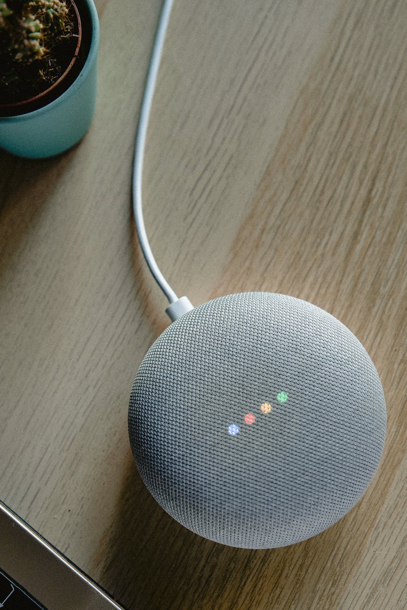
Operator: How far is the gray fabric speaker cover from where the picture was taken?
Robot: 0.255 meters
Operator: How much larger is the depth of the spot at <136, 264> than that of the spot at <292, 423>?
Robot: 0.081 meters
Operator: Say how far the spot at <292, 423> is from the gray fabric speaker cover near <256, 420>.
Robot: 0.013 meters
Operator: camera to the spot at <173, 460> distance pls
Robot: 0.263 meters
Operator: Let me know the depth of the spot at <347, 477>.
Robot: 0.263 meters
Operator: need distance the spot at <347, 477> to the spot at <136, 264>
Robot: 0.143 meters
